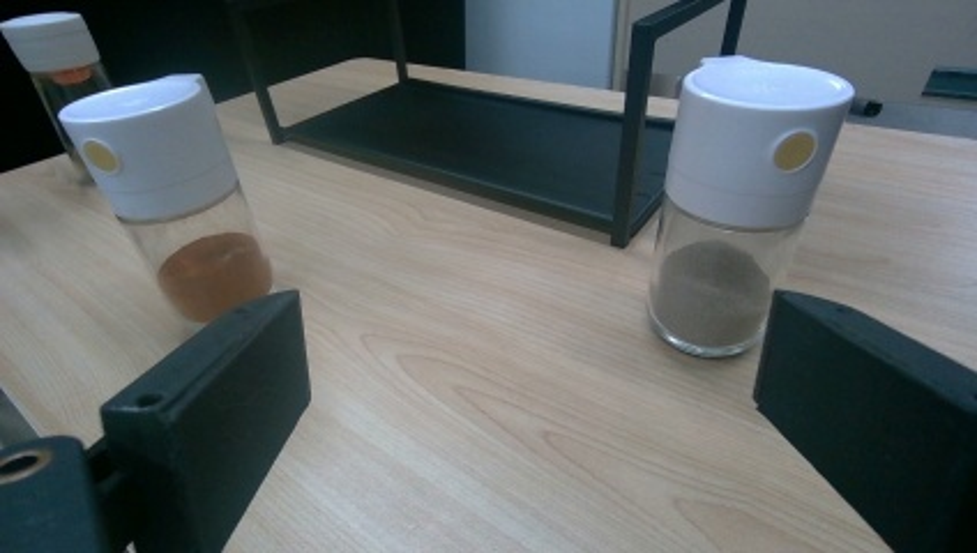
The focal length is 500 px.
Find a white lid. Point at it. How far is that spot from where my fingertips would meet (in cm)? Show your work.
Where the fingertips would meet: pixel (527, 306), depth ≈ 11.2 cm
White lid: pixel (144, 127), depth ≈ 21.5 cm
Ahead = object depth - fingertip depth = 21.5 - 11.2 = 10.3 cm
Right of the fingertips ≈ -15.8 cm
Down from the fingertips ≈ -7.1 cm
Total distance = √(ahead² + right² + down²) = √(10.3² + (-15.8)² + (-7.1)²) = 20.2 cm
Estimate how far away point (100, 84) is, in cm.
41.1
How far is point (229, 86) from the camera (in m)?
1.019
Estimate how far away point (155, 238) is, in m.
0.247
